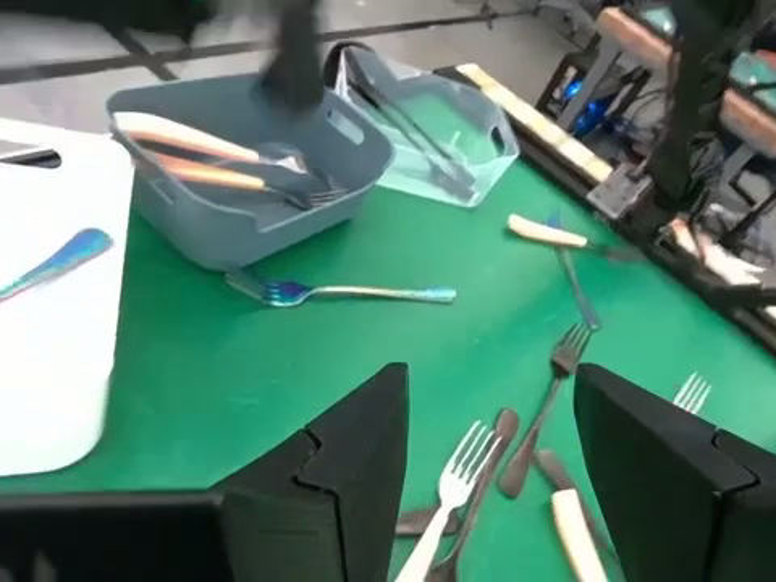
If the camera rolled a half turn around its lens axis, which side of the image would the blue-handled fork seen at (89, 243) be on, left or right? Right.
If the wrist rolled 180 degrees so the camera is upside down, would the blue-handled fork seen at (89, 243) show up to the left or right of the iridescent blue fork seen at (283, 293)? Right.
